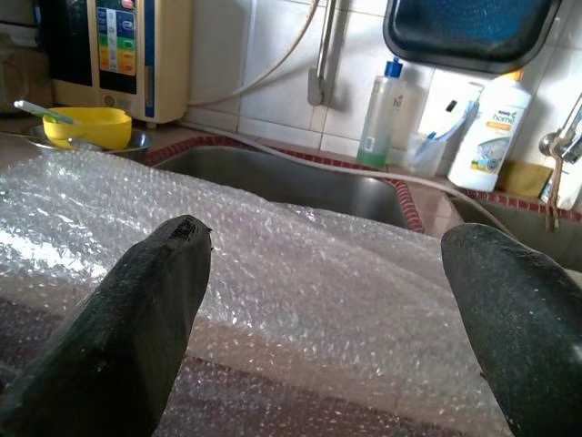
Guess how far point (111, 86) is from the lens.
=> about 65.9 cm
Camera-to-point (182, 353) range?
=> about 8.1 cm
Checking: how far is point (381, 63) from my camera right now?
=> about 72.5 cm
